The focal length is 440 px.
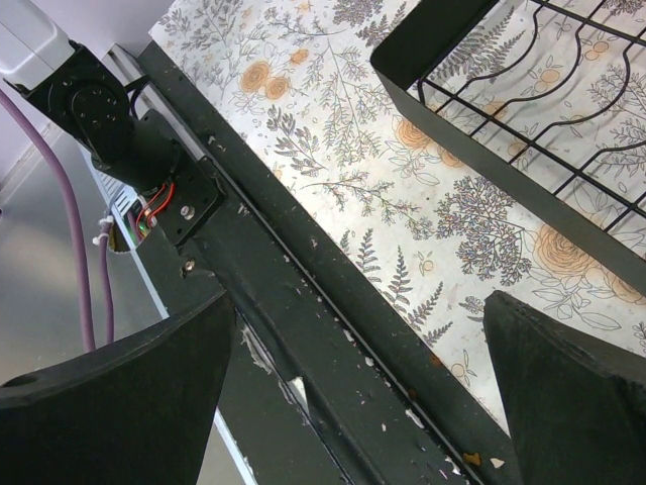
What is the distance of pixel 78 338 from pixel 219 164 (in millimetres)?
236

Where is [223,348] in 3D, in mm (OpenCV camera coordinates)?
(-31, 33, 140)

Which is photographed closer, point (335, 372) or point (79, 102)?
point (335, 372)

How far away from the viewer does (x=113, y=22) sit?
656 mm

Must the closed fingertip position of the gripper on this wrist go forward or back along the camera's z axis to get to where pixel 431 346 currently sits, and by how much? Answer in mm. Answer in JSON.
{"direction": "forward", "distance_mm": 132}

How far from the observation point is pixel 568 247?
10.08 inches

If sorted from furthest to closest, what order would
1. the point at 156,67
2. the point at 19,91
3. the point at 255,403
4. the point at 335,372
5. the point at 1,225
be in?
1. the point at 1,225
2. the point at 156,67
3. the point at 19,91
4. the point at 255,403
5. the point at 335,372

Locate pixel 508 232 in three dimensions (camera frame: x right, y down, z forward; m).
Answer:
(0.122, -0.006, 0.279)

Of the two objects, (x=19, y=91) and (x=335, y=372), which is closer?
(x=335, y=372)

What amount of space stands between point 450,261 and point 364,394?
0.353 ft

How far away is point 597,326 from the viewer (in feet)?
0.77

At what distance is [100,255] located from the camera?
495mm

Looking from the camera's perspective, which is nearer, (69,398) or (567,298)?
(69,398)

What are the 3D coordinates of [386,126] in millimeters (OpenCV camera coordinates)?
(53, -96, 360)

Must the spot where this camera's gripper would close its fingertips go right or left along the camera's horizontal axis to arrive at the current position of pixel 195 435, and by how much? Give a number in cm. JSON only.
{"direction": "left", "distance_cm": 4.6}

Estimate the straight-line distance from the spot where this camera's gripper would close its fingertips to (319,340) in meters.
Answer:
0.18

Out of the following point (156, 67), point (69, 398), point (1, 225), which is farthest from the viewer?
point (1, 225)

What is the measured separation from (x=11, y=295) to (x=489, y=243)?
58.4 cm

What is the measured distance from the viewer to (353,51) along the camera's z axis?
1.346ft

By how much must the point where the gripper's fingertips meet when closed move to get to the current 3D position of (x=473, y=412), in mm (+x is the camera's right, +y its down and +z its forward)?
(80, 85, 110)

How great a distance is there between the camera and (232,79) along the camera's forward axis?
1.618 ft

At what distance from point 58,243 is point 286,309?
37.0 cm

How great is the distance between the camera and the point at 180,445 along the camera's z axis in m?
0.11

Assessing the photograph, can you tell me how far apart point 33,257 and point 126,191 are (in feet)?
0.56

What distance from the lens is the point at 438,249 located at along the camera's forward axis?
0.987 ft

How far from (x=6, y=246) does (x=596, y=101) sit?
71.6cm

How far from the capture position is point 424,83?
1.146 ft
